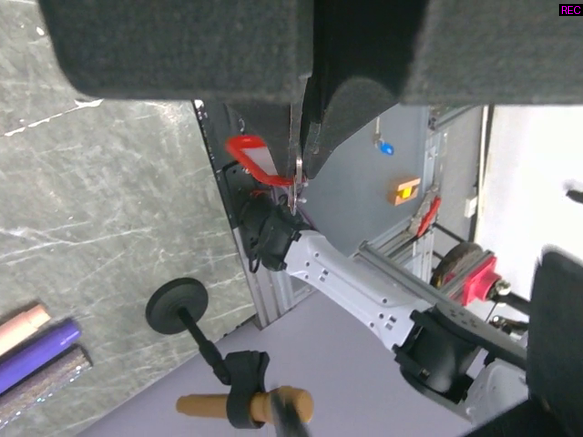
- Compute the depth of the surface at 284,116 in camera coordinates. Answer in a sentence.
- In this image, the depth of the surface at 284,116 is roughly 8.6cm.
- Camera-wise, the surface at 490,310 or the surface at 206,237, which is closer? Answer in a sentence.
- In the comparison between the surface at 490,310 and the surface at 206,237, the closer to the camera is the surface at 206,237.
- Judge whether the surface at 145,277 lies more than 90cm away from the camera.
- No.
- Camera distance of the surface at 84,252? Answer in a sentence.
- The z-distance from the camera to the surface at 84,252 is 53.7cm.
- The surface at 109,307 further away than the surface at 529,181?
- No.
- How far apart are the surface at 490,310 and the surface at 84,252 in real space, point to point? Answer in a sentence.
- The actual distance between the surface at 490,310 and the surface at 84,252 is close to 133.0cm.
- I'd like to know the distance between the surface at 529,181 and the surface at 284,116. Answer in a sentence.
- The estimated distance from the surface at 284,116 to the surface at 529,181 is 295.2cm.
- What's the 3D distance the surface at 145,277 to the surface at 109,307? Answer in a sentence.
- A straight line from the surface at 145,277 to the surface at 109,307 would be 6.9cm long.
